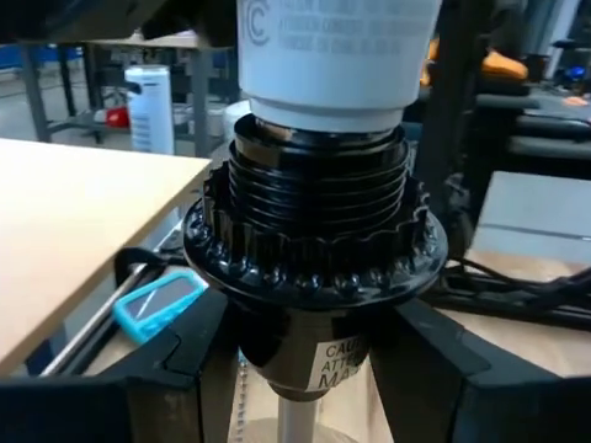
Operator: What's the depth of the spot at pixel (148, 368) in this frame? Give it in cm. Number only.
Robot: 5.8
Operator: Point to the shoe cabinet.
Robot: can't see any shoe cabinet
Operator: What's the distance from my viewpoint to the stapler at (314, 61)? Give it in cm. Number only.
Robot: not in frame
